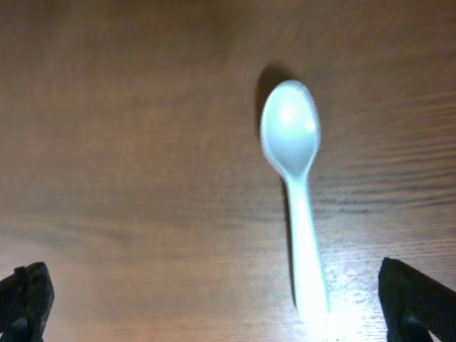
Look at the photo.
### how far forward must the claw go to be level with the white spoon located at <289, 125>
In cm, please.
11.0 centimeters.

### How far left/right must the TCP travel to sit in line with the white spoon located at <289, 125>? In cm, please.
For the white spoon located at <289, 125>: 4.9 centimeters to the right.

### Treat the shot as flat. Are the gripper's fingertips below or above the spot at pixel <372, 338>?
In the shot, the gripper's fingertips are above the spot at pixel <372, 338>.

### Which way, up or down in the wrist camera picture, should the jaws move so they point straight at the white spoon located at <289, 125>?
That's a move up.

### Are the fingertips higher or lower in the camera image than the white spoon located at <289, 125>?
In the camera image, the fingertips appear lower than the white spoon located at <289, 125>.

